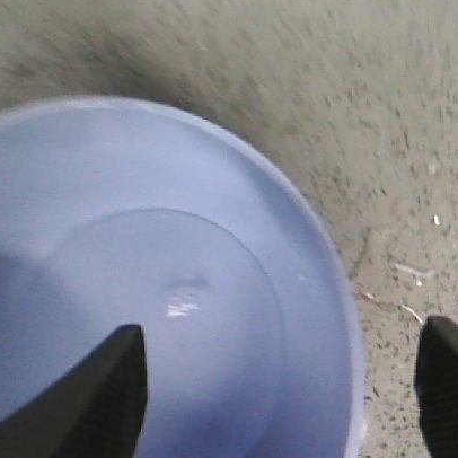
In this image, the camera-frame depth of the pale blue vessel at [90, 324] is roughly 20.8cm.
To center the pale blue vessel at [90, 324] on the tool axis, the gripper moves 7.3cm to the left and 4.2cm down.
